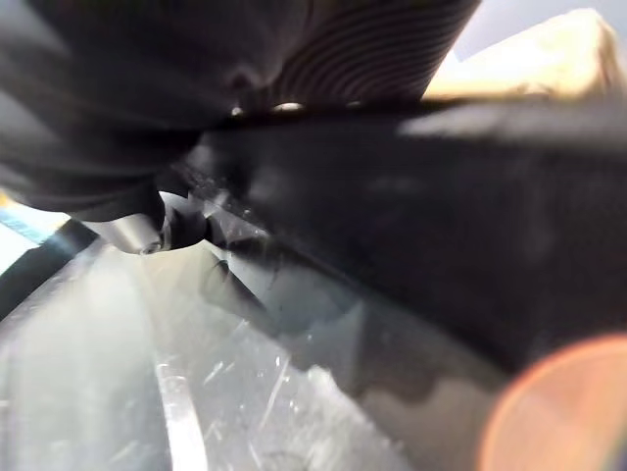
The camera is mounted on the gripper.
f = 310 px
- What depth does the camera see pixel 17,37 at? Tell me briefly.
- The camera is separated from pixel 17,37 by 3.8 centimeters.
